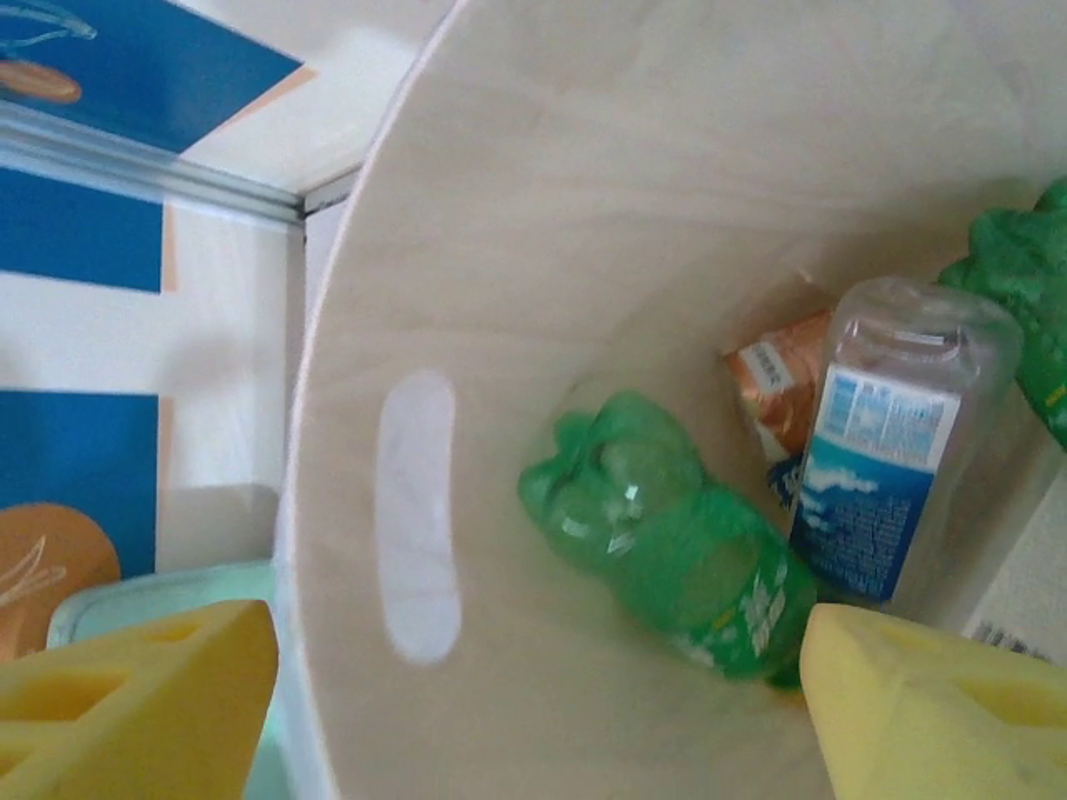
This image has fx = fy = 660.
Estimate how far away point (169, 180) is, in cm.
68.9
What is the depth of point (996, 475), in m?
0.262
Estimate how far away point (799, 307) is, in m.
0.309
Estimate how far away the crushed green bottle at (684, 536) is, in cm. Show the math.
Real size ≈ 5.6 cm
Edges: (619, 602), (731, 490)
Apparent size = √((731 − 619)² + (602 − 490)²) = 158 px
Depth = focal length × real size / apparent size = 660 × 5.6 / 158 = 23.4 cm
